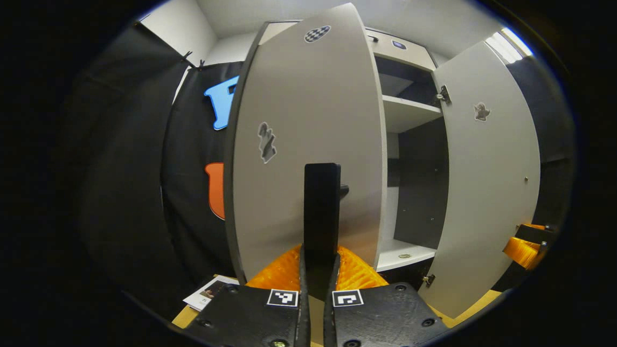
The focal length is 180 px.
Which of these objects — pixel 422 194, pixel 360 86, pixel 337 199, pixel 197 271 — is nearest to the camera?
pixel 337 199

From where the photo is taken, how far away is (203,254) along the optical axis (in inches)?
22.25

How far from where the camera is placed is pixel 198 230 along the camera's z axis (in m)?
0.575

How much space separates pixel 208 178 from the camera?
0.621 m

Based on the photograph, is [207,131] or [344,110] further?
[207,131]

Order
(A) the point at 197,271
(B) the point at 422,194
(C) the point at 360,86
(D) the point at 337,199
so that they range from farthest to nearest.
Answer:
(A) the point at 197,271
(B) the point at 422,194
(C) the point at 360,86
(D) the point at 337,199

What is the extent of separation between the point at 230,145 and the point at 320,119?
17.0cm

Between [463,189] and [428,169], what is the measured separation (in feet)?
0.514

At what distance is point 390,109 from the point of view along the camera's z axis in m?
0.334

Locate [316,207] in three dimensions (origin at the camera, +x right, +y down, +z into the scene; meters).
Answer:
(0.005, 0.025, 0.111)

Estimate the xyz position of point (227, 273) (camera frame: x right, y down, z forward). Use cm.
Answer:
(-36.7, 49.7, 57.2)

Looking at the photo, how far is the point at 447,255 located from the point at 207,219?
0.814 m

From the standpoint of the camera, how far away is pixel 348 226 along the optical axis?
13.6 cm

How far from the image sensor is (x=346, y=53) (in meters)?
0.140

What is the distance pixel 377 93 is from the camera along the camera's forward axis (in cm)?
12.7

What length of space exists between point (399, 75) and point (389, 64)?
2.66 inches

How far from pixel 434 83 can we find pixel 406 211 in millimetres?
472

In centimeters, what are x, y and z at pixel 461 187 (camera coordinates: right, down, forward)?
(32.9, 3.8, 26.2)

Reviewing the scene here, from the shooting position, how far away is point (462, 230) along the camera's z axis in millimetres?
243

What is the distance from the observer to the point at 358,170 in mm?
135

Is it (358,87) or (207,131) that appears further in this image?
(207,131)

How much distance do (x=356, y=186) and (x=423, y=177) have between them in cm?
41.8

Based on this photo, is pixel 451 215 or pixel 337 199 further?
pixel 451 215
